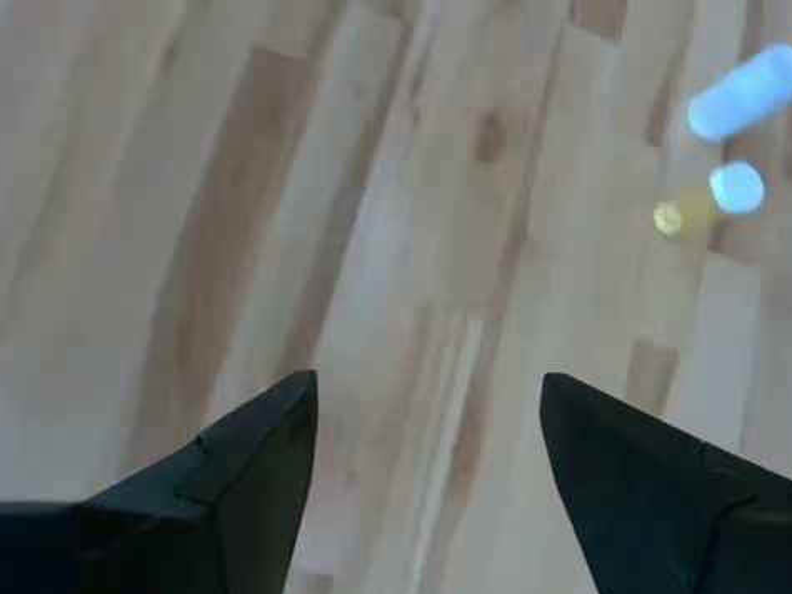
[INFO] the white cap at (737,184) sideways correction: 0.17 m right
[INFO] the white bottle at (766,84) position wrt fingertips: 0.21 m right, 0.07 m up, 0.24 m forward
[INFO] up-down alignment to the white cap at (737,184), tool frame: 0.02 m up
